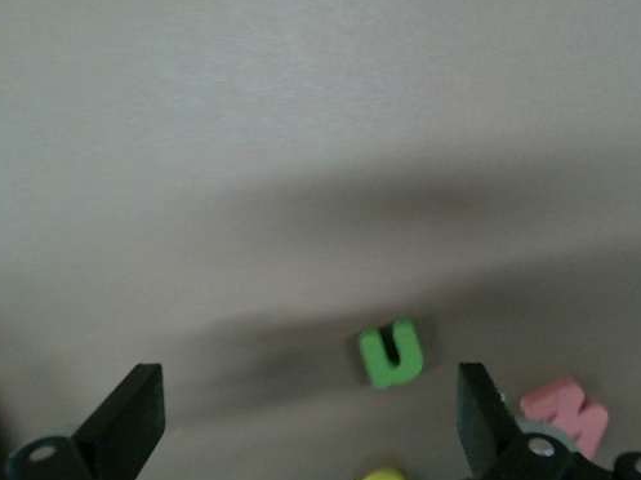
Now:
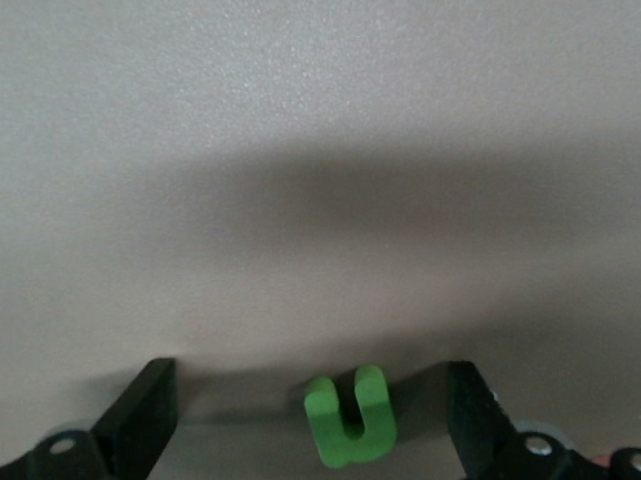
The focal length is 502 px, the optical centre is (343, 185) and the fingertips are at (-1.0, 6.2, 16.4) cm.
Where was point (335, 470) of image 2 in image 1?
[381, 390]
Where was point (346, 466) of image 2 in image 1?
[388, 387]
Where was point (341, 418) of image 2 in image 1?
[384, 354]
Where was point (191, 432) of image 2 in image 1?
[272, 368]
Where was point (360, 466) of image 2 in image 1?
[398, 387]
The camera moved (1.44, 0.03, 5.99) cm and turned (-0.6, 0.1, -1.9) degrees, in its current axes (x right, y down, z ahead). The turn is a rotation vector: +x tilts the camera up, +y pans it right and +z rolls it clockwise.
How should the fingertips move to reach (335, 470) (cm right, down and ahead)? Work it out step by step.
Same point in image 1: (381, 390)
Lens distortion: small
Corrected for the turn = (381, 390) rotated by (0.6, -0.1, 1.9) degrees = (373, 385)
Disparity in y = 385 - 470 = -85 px
Pixels from centre = 385 - 185 = 200 px
Depth = (focal length × move down - pixels from centre × move ahead) / disparity = (502 × 0.03 - 200 × 5.99) / (-85) = (15.06 - 1198) / (-85) = -1182.94 / (-85) = 13.9 cm
Right of the camera = (x - centre x) × depth / focal length = (335 - 343) × 13.9 / 502 = -0.2 cm
Down from the camera = (y - centre y) × depth / focal length = (470 - 185) × 13.9 / 502 = 7.9 cm
From the fingertips = (right, down, depth) - fingertips = (-0.2, 7.9, 13.9) - (-1.0, 6.2, 16.4) = (0.8, 1.7, -2.5) cm
If I closed now, would that point be between the fingertips? maybe
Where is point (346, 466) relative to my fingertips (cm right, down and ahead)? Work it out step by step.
Same point in image 1: (388, 387)
Lens distortion: small
Corrected for the turn = (388, 387) rotated by (0.6, -0.1, 1.9) degrees = (380, 382)
Disparity in y = 382 - 466 = -84 px
Pixels from centre = 382 - 185 = 197 px
Depth = (focal length × move down - pixels from centre × move ahead) / disparity = (502 × 0.03 - 197 × 5.99) / (-84) = (15.06 - 1180.03) / (-84) = -1164.97 / (-84) = 13.9 cm
Right of the camera = (x - centre x) × depth / focal length = (346 - 343) × 13.9 / 502 = 0.1 cm
Down from the camera = (y - centre y) × depth / focal length = (466 - 185) × 13.9 / 502 = 7.8 cm
From the fingertips = (right, down, depth) - fingertips = (0.1, 7.8, 13.9) - (-1.0, 6.2, 16.4) = (1.1, 1.6, -2.5) cm
If I closed now, would that point be between the fingertips? maybe
